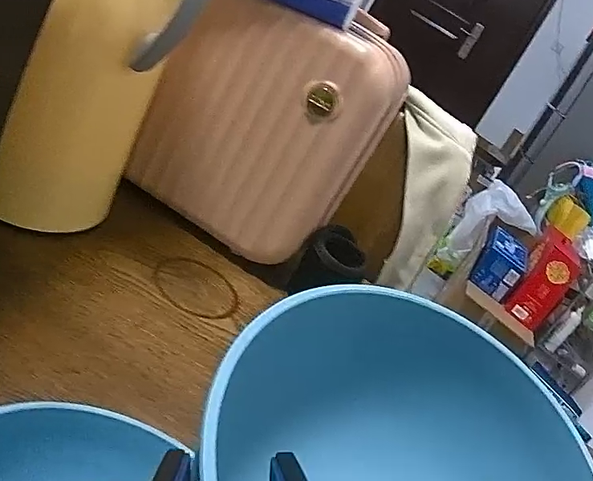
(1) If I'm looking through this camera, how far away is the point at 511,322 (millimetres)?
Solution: The point at 511,322 sits about 1941 mm away.
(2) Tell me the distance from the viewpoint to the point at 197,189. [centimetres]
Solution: Its depth is about 57.6 cm.
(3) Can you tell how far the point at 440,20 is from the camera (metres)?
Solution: Looks like 4.574 m.
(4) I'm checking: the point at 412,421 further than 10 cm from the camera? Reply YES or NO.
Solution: YES
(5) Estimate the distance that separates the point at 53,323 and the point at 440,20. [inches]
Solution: About 187.5 in.
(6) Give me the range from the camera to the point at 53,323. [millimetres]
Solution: Around 409 mm.
